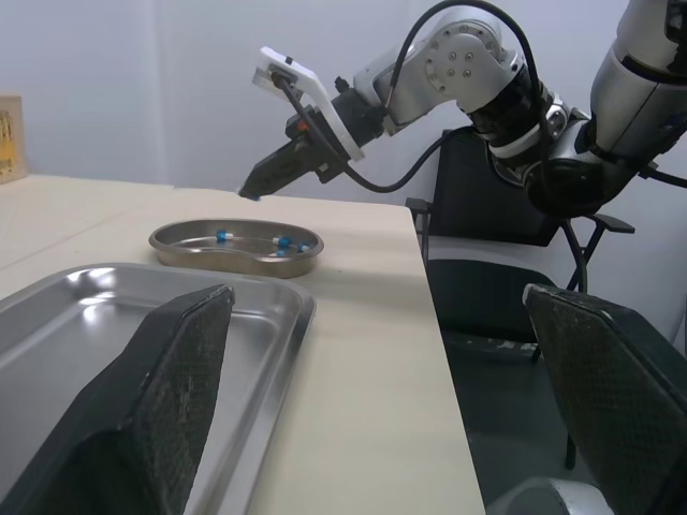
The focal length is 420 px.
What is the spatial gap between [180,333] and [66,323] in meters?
0.292

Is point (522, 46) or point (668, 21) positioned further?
point (522, 46)

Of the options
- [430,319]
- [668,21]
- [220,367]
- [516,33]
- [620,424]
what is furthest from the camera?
[430,319]

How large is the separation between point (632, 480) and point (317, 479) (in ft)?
0.561

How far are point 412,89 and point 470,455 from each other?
25.6 cm

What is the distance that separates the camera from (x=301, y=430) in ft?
0.772

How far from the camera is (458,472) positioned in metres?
0.213

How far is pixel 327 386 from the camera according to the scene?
274 mm

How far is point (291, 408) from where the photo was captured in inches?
9.91

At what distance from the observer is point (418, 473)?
0.701 feet

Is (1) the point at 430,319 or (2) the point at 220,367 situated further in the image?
(1) the point at 430,319

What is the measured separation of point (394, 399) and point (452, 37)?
0.812 ft

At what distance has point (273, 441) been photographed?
0.226 m

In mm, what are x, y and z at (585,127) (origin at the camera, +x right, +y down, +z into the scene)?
(188, -103, 326)

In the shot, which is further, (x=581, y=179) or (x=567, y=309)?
(x=581, y=179)

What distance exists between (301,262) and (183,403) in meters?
0.324

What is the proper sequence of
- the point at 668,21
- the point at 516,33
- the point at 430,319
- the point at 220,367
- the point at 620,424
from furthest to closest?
the point at 430,319
the point at 516,33
the point at 668,21
the point at 220,367
the point at 620,424

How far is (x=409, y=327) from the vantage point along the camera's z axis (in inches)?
13.54

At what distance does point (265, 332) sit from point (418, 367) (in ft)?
0.370

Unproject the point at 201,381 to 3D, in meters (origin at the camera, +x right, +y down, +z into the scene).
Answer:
(-0.027, 0.023, 0.079)

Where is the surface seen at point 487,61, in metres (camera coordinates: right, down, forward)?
(0.101, -0.139, 0.295)

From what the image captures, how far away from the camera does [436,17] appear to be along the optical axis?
30.6 cm

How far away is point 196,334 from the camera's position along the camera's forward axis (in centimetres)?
7.7
